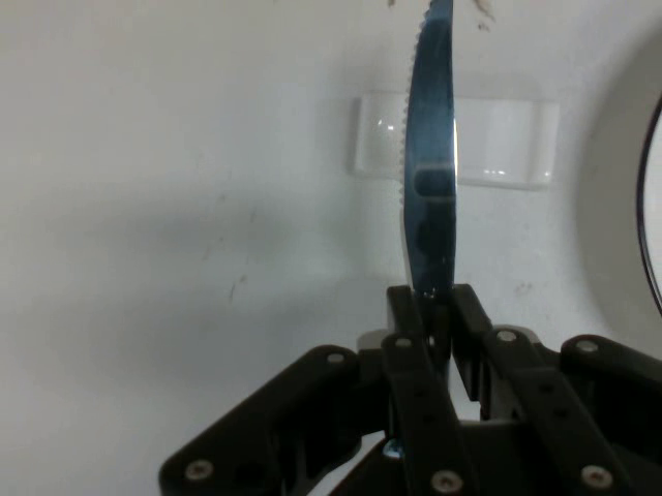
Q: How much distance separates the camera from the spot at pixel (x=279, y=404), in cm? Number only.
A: 12.3
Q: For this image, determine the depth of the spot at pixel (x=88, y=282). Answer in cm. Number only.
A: 28.0
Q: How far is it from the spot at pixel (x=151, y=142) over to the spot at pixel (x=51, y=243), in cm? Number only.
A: 6.5
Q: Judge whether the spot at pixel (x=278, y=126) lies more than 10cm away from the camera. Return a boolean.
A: True
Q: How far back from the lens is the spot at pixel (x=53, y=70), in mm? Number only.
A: 280
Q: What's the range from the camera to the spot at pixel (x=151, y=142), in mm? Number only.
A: 274
